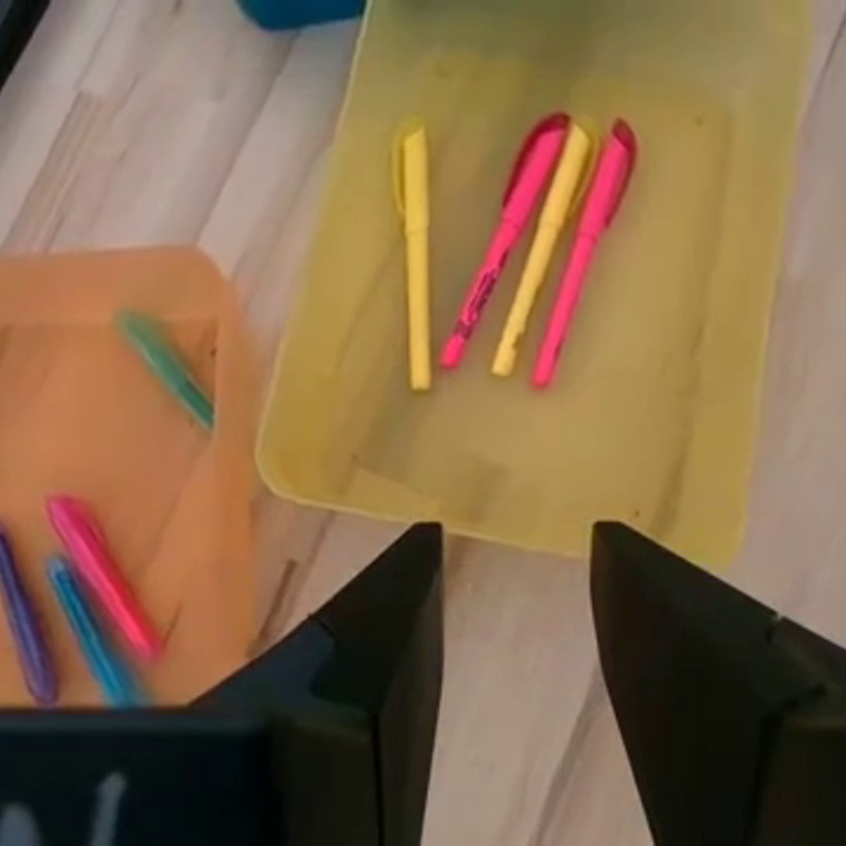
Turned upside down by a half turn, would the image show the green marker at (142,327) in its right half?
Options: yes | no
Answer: yes
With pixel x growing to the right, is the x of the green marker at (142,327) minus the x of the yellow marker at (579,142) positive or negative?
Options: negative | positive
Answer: negative
